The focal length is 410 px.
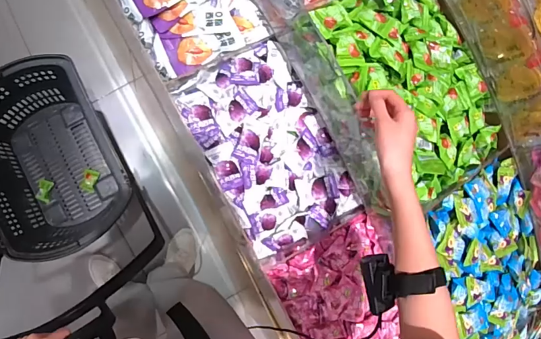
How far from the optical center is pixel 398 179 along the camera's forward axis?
0.440 metres

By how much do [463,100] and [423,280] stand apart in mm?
380

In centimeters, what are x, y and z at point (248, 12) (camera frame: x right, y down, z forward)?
(-3.2, -27.9, 68.7)

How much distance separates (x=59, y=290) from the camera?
1.169 meters

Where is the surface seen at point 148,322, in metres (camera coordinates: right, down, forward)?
(-0.327, 0.418, 1.024)

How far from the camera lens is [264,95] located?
72.4 cm

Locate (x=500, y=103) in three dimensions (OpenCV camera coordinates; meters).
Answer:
(0.407, -0.122, 0.627)

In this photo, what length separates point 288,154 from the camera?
713 millimetres

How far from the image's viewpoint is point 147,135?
130.4 cm

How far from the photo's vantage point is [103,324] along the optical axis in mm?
478

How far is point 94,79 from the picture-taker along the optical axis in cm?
127.5

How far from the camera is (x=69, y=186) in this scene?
1196mm

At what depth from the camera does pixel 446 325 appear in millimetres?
380

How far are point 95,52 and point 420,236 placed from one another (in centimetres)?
122.7

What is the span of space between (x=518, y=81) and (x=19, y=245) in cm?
110.0

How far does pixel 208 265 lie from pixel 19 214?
2.115ft
